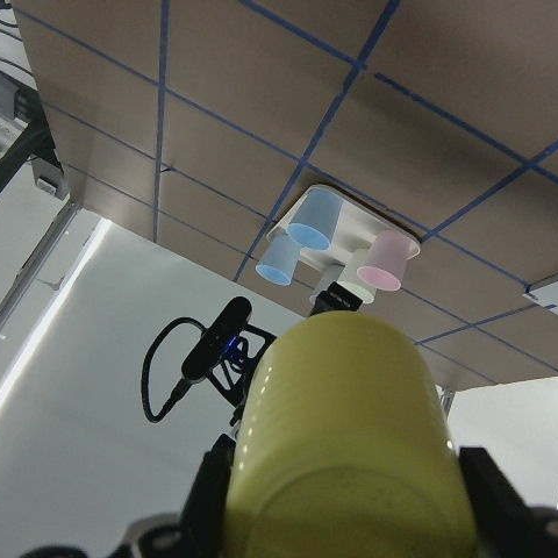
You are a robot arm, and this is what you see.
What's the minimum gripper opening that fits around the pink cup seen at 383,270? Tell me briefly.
Probably around 6.3 centimetres.
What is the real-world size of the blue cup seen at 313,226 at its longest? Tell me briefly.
Roughly 10.0 centimetres.
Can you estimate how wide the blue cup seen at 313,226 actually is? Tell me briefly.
About 6.5 centimetres, judging by the image.
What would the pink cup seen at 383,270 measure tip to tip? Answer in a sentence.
My estimate is 9.9 centimetres.
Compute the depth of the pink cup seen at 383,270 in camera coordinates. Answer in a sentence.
That's 87.2 centimetres.
